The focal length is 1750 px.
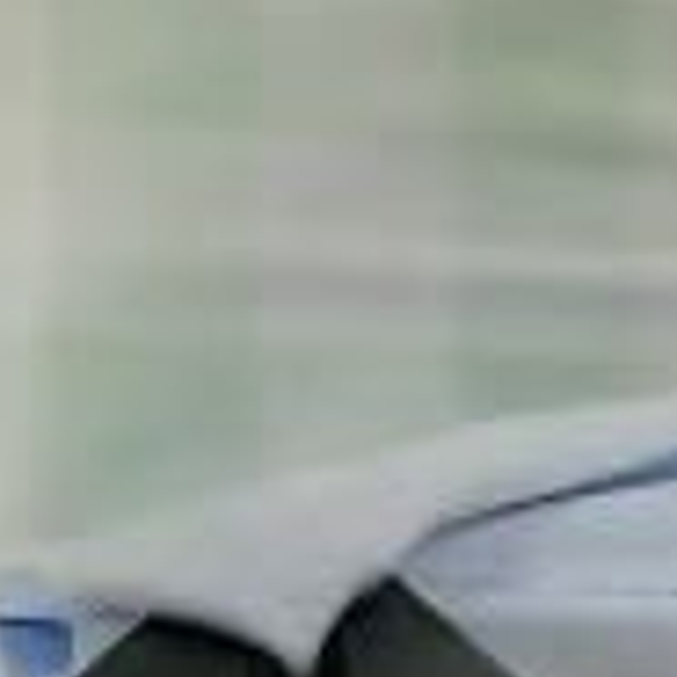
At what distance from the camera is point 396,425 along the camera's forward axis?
0.330 metres

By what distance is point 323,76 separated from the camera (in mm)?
337

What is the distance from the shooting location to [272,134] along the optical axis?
33.2cm

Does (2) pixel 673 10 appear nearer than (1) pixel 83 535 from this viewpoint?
No

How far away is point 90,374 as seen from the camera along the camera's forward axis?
1.032 ft

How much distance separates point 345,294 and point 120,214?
0.045 meters

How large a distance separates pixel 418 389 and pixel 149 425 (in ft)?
0.172

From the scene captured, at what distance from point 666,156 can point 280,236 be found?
0.084 meters

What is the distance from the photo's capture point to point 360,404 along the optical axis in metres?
0.329

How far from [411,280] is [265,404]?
0.038 meters

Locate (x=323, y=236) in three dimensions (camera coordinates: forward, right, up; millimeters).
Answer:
(332, -3, 19)

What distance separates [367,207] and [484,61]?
4.0 centimetres

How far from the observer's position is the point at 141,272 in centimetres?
32.0

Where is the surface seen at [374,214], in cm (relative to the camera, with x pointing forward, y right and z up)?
(33.6, 0.7, 2.4)

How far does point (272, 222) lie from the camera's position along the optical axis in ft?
1.081

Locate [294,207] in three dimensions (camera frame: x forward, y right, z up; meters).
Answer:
(0.331, -0.008, 0.025)

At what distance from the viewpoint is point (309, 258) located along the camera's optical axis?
33.0cm

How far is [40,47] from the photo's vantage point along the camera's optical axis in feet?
1.055
